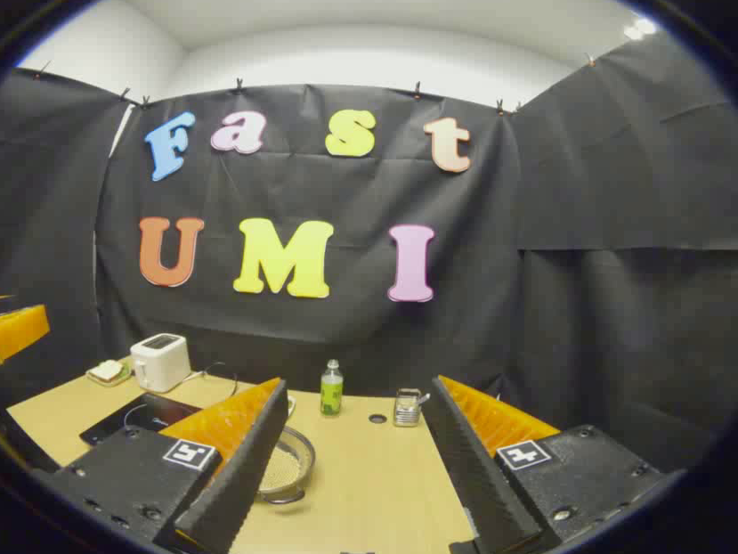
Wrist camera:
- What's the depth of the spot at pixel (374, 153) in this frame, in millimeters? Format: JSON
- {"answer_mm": 1016}
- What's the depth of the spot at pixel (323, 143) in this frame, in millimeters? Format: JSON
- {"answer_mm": 1006}
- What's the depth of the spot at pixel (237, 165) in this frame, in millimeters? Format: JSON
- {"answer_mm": 975}
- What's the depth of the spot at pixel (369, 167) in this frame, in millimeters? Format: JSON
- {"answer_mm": 1016}
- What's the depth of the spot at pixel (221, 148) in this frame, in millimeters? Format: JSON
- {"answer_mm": 965}
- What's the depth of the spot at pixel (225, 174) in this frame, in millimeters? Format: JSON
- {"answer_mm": 969}
